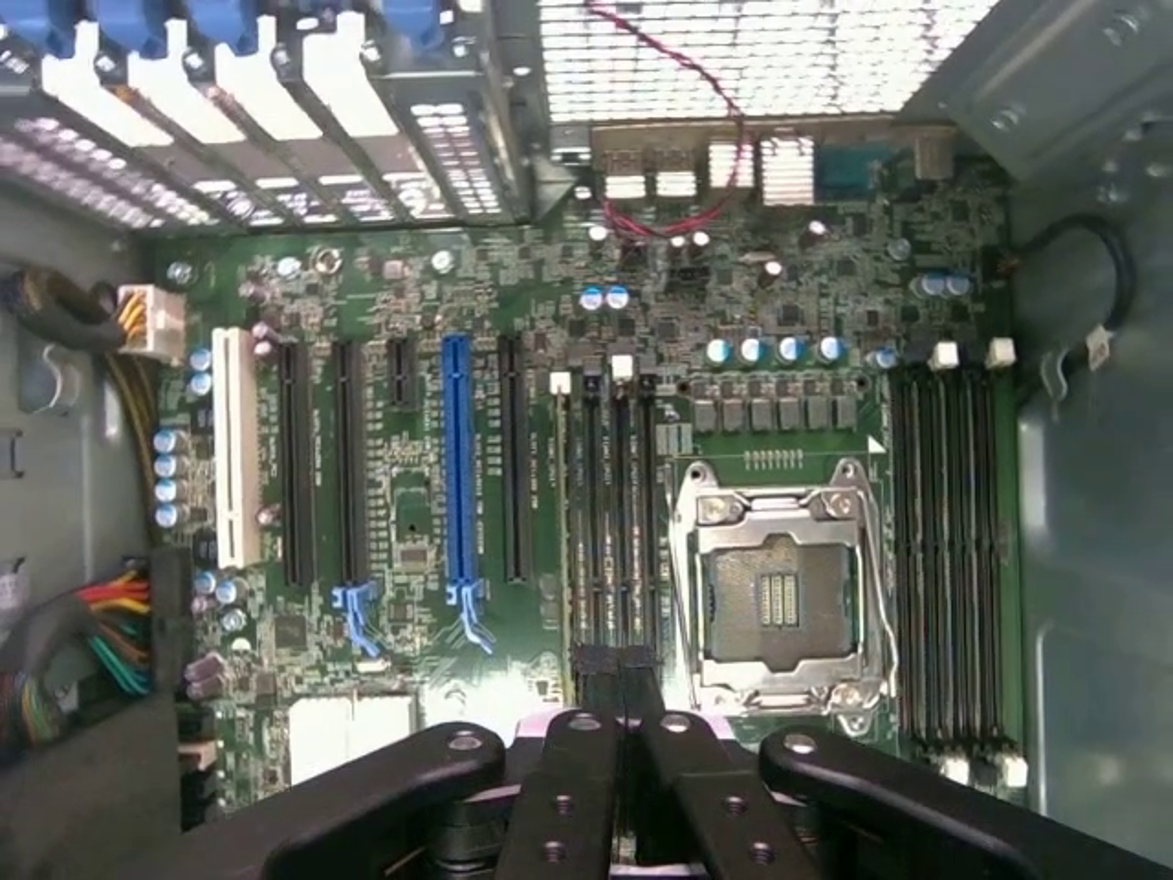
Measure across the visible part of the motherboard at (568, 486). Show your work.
True size ≈ 31.9 cm
Edge pixels: (157, 506), (1014, 465)
Apparent size = √((1014 − 157)² + (506 − 465)²) = 858 px
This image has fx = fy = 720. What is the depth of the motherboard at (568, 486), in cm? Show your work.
Depth = focal length × true size ÷ apparent size = 720 × 31.9 ÷ 858 = 26.8 cm
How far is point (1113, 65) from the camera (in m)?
0.17
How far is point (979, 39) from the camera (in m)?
0.19
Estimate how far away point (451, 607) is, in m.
0.27
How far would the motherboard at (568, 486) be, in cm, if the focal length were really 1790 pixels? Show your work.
Depth = focal length × true size ÷ apparent size = 1790 × 31.9 ÷ 858 = 66.6 cm
